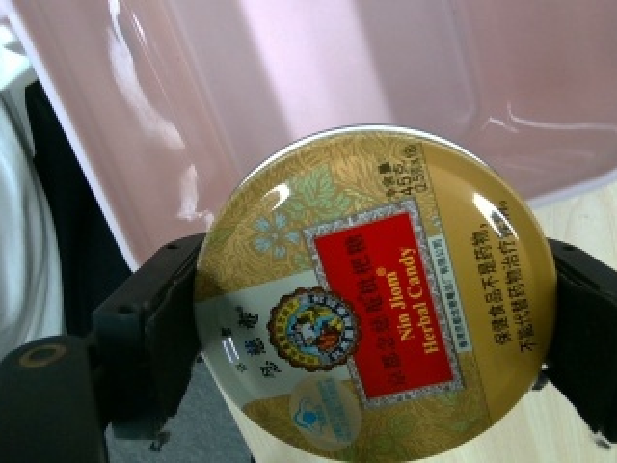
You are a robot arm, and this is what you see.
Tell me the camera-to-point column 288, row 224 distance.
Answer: 7 centimetres
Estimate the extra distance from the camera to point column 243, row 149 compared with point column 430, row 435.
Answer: 16 centimetres
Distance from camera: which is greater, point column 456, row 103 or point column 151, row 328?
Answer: Point column 456, row 103
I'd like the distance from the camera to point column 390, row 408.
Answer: 8 centimetres
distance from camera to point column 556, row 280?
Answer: 7 centimetres
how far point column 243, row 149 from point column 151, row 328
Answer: 18 centimetres
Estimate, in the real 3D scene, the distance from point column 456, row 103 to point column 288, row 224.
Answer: 19 centimetres
